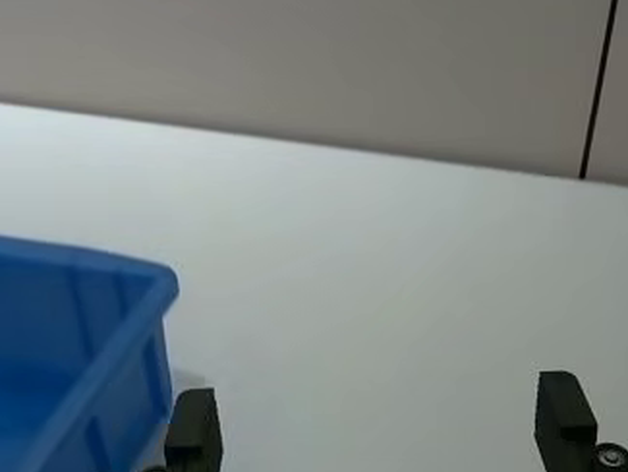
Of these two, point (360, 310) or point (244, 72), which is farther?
point (244, 72)

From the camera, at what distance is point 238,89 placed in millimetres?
600

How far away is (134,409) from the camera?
13.27 inches

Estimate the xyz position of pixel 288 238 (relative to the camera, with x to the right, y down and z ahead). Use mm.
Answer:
(-16, 1, 489)

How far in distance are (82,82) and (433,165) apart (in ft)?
0.99

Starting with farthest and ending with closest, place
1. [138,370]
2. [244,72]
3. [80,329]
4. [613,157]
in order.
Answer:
[244,72]
[613,157]
[80,329]
[138,370]

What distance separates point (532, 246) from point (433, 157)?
0.13 metres

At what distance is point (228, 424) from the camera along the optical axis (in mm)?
365

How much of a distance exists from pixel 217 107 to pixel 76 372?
0.945ft

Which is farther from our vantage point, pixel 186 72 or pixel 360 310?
pixel 186 72

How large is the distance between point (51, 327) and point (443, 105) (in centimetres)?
31.5

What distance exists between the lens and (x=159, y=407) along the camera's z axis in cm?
36.3

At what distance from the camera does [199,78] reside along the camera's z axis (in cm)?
60.5

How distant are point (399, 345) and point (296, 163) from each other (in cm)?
20.8

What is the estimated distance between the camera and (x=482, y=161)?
56.6 cm

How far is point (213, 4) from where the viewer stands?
22.27 inches

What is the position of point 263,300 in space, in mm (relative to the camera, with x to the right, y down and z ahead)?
(-28, 37, 439)

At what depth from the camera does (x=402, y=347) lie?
0.40 m

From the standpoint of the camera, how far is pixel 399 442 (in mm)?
352

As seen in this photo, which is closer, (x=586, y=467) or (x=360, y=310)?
(x=586, y=467)

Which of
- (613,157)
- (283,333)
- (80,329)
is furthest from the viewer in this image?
(613,157)

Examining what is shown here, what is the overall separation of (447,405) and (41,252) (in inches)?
8.08

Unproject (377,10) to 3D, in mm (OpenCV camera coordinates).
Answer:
(45, -159, 528)
